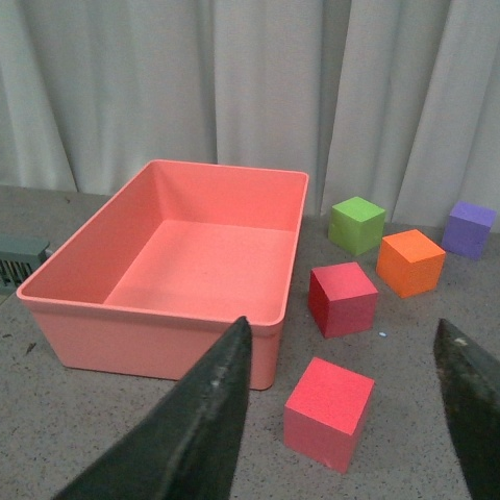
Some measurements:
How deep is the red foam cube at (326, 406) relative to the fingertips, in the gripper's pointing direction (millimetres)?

152 millimetres

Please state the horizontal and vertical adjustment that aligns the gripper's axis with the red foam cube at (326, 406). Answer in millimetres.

12 millimetres right / 208 millimetres down

